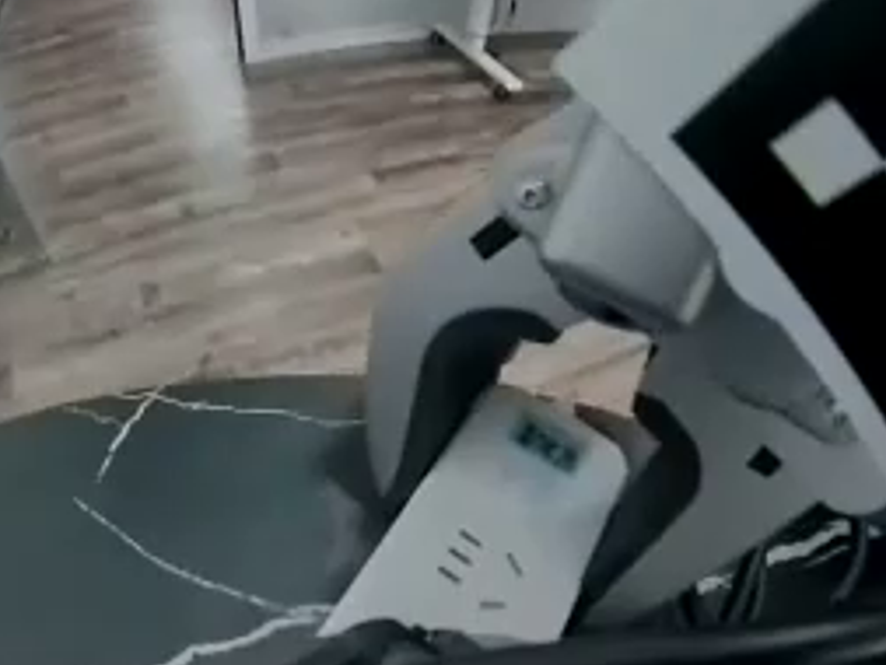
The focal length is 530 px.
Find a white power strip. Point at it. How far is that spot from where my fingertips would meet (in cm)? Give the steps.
Where the fingertips would meet: pixel (417, 632), depth ≈ 11.0 cm
White power strip: pixel (488, 554), depth ≈ 14.6 cm
Ahead = object depth - fingertip depth = 14.6 - 11.0 = 3.6 cm
Right of the fingertips ≈ 2.3 cm
Down from the fingertips ≈ -0.6 cm
Total distance = sqrt(ahead^2 + right^2 + down^2) = sqrt(3.6^2 + 2.3^2 + (-0.6)^2) = 4.3 cm
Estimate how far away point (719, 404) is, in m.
0.097
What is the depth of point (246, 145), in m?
1.488
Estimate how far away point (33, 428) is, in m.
0.186
